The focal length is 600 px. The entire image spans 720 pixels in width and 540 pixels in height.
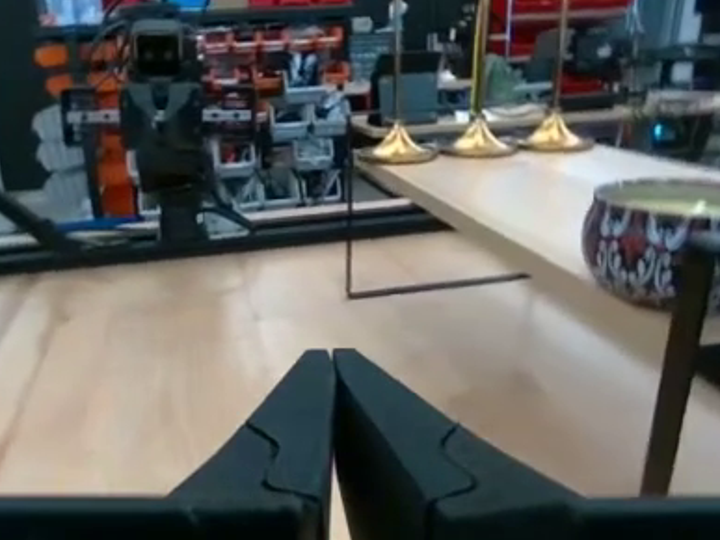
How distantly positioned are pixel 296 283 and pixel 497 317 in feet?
0.699

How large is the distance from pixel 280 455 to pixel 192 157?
0.669 meters

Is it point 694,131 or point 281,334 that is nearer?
point 281,334

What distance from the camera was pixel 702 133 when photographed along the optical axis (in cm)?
316.2

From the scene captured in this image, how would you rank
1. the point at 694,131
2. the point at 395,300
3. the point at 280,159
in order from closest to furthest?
the point at 395,300, the point at 280,159, the point at 694,131

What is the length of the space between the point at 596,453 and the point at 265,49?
2275 mm

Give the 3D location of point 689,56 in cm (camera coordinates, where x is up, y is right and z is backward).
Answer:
(156.0, 237.6, -481.4)

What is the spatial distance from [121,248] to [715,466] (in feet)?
2.022

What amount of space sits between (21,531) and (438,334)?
52.2 cm

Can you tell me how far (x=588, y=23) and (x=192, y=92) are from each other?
530.4 cm

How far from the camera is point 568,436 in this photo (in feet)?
1.344

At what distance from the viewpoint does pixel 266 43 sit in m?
2.366

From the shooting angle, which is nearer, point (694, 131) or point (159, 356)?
point (159, 356)

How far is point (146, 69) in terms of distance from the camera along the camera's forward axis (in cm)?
55.8

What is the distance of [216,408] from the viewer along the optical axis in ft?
1.409

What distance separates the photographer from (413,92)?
247.6 cm

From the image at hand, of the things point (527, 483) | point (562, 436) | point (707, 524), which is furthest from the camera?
point (562, 436)

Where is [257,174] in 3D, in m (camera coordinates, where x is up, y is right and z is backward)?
(0.401, -0.433, -2.501)

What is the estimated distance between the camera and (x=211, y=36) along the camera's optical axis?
233.1 centimetres

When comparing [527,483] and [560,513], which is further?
[527,483]

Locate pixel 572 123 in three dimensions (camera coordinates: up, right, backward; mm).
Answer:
(604, 861, -2654)

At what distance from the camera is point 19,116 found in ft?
14.193

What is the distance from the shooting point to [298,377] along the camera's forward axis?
91mm
